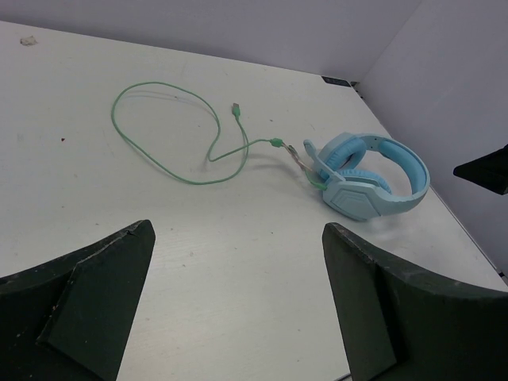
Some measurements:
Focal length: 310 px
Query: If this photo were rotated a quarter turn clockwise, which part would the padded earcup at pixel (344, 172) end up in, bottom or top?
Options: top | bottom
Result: bottom
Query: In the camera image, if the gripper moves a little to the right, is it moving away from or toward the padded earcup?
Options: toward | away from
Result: toward
